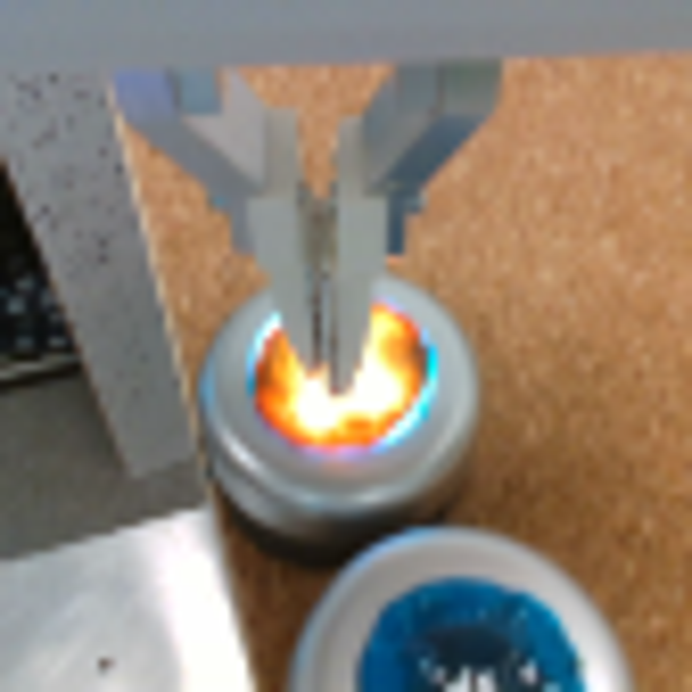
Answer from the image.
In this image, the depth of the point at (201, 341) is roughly 25.7 centimeters.
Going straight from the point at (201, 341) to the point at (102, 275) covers 96.4 centimeters.
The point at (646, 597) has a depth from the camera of 21.6 centimeters.
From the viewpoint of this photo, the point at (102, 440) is 155.1 centimeters away.
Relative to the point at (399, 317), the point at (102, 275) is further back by 96.3 centimeters.
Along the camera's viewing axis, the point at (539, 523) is 22.6 centimeters out.
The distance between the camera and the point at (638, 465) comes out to 23.6 centimeters.
